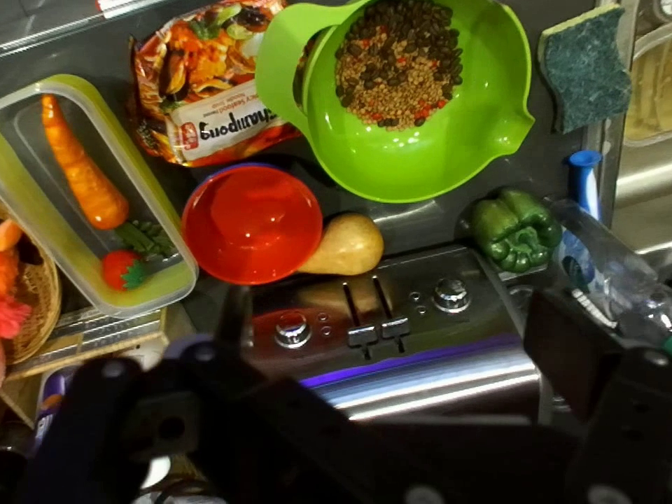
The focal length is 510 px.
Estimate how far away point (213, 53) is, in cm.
42.1
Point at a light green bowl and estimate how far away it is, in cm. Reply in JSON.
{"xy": [397, 166], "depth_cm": 50.5}
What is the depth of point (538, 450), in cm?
8.9
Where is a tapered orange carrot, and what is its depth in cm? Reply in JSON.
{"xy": [102, 201], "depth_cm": 48.1}
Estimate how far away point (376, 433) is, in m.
0.083
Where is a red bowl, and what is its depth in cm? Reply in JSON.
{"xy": [251, 219], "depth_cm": 54.9}
